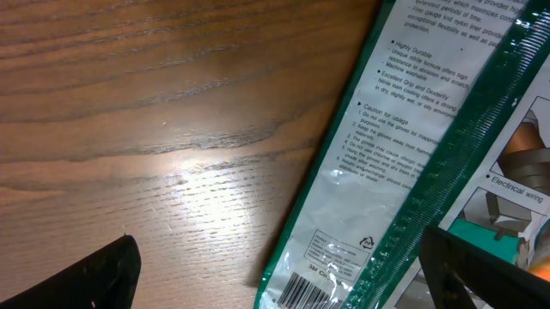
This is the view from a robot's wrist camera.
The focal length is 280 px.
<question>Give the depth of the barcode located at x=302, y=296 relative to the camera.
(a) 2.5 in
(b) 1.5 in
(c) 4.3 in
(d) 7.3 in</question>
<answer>d</answer>
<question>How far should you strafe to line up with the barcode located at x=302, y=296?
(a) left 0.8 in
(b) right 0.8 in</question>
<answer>b</answer>
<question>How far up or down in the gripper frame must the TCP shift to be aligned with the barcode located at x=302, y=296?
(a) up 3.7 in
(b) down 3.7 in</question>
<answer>b</answer>
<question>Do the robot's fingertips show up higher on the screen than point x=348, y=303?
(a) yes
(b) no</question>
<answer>a</answer>
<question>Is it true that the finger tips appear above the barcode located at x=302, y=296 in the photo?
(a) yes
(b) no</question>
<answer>a</answer>
